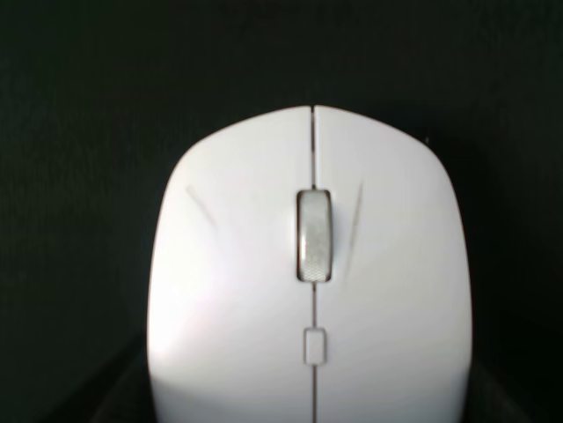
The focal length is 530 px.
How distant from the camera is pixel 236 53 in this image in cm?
12.3

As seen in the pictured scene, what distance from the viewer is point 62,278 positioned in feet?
0.43

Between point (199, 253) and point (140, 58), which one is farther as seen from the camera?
point (140, 58)

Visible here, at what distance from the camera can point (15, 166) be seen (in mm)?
127

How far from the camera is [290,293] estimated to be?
3.52 inches

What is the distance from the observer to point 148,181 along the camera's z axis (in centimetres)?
12.7

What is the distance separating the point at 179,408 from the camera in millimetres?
90

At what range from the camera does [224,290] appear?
89 mm

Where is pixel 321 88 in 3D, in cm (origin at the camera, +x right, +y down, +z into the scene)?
(0.9, -2.9, 12.4)

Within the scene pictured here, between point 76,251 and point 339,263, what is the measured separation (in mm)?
72

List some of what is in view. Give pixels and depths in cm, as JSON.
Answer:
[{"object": "mouse", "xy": [312, 282], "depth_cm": 9.0}]

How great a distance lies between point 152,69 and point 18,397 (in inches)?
3.54

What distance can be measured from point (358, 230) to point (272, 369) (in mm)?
27

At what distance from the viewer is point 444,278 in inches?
3.62

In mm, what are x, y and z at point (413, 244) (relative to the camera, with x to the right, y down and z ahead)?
(22, 5, 92)

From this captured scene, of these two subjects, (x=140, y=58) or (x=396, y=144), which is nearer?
(x=396, y=144)

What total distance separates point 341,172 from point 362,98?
3.7cm
